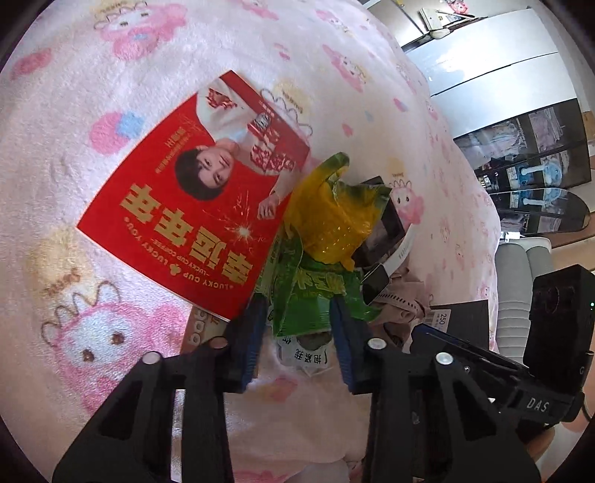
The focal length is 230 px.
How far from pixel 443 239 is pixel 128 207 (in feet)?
1.570

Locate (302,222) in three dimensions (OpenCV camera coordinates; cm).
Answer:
(0.4, -1.3, 14.7)

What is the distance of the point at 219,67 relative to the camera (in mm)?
119

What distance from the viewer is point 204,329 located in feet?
0.311

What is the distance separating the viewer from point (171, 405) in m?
0.056

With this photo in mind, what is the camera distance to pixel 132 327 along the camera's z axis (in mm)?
80

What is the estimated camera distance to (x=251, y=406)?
10.9 cm

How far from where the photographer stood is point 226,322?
10.3cm

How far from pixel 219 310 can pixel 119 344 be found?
0.178 feet

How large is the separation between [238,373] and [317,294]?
0.305 ft

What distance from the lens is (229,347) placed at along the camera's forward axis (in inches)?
3.07

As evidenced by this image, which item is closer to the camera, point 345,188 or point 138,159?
point 138,159

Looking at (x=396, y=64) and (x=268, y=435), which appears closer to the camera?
(x=268, y=435)

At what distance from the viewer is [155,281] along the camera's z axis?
8.2 centimetres

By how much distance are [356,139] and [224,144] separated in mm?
157

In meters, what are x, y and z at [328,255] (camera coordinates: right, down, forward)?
(0.022, 0.009, 0.155)

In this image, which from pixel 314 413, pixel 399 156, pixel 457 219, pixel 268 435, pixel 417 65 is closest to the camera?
pixel 268 435

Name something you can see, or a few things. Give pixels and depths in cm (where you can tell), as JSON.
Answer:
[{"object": "stiff red paper bag", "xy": [179, 208], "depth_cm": 9.4}, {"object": "pink cartoon-print blanket", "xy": [80, 167]}, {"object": "yellow-green wrapper", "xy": [327, 216], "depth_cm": 14.1}, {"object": "green snack packet", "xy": [305, 297], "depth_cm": 14.7}]
